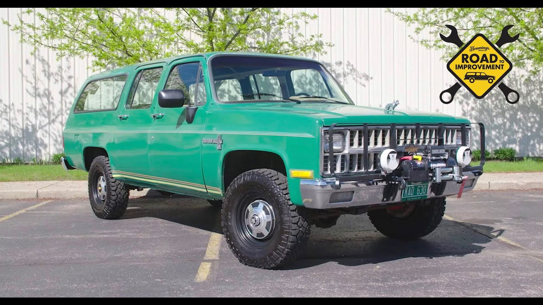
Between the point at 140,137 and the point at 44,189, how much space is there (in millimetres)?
4330

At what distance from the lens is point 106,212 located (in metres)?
7.92

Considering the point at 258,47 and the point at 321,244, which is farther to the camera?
the point at 258,47

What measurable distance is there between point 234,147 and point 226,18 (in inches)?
344

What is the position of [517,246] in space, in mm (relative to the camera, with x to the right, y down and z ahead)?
(2514, 961, 6148)

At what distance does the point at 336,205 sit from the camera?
4.78 m

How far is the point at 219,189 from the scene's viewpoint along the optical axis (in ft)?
19.1

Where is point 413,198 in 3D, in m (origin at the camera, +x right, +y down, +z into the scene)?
(1.23, 0.40, 5.22)

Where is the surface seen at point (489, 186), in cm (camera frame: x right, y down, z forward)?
(396, 61, 1095)

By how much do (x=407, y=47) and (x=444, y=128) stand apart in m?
10.9

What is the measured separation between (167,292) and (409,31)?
13.0 meters

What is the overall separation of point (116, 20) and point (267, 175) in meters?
11.5

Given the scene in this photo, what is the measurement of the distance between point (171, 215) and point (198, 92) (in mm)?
2822

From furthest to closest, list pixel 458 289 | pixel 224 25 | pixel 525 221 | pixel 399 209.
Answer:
pixel 224 25 → pixel 525 221 → pixel 399 209 → pixel 458 289

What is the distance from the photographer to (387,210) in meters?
6.45

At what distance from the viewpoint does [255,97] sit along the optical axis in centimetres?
616

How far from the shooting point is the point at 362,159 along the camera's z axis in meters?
5.00

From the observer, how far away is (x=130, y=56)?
1366 cm

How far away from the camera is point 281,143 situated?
501cm

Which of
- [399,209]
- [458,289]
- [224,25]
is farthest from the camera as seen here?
[224,25]

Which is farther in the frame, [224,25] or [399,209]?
[224,25]

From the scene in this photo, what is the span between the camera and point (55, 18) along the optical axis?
47.1 feet
